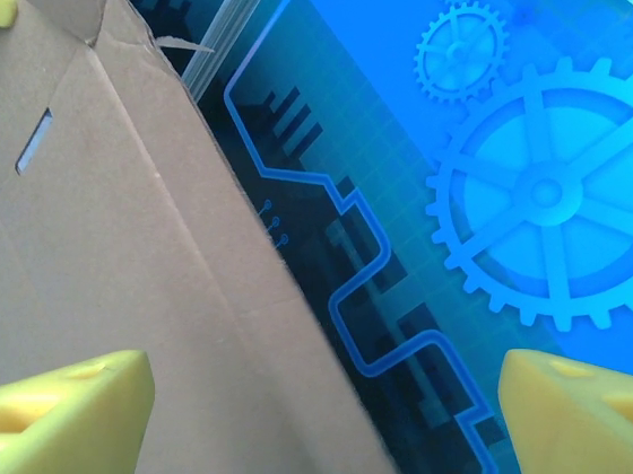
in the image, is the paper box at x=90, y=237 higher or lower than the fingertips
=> Higher
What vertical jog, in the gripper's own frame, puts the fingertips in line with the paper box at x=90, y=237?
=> 40mm down
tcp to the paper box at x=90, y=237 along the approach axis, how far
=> 124mm
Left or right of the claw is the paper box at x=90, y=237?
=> Left
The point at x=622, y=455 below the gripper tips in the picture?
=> Yes
